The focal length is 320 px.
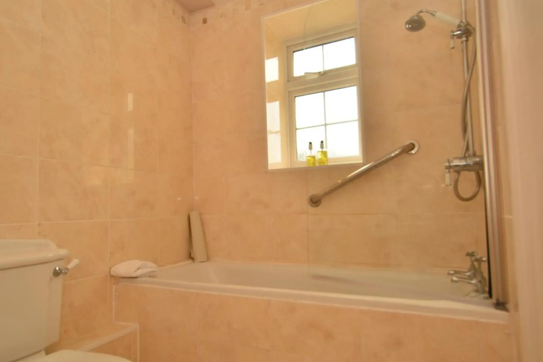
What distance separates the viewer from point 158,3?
7.24 ft

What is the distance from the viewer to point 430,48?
1745 mm

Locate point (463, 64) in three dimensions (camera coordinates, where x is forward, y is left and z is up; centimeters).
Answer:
(157, -92, 56)

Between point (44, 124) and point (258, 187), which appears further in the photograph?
point (258, 187)

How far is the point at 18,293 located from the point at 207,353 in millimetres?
810

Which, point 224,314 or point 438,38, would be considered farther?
point 438,38

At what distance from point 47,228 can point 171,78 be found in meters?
1.33

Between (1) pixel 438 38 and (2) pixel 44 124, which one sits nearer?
(2) pixel 44 124

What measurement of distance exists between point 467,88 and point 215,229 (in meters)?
1.74

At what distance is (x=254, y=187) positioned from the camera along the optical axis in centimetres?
222

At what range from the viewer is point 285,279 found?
6.34 ft

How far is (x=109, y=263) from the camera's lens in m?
1.70

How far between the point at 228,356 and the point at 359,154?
1.29 meters

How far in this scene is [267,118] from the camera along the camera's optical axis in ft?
7.24

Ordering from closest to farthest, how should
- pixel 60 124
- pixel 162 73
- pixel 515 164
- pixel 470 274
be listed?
pixel 515 164 → pixel 470 274 → pixel 60 124 → pixel 162 73

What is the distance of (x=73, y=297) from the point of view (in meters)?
1.50

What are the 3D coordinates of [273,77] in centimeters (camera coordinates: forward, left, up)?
(219, -1, 71)

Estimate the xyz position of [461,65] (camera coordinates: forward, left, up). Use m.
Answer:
(1.62, -0.94, 0.57)

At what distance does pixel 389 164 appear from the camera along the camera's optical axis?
5.87ft

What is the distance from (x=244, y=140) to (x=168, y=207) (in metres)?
0.72

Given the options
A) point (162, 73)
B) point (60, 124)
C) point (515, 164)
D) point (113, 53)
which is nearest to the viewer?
point (515, 164)

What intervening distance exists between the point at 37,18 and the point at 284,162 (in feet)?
4.89

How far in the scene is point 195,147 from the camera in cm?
246
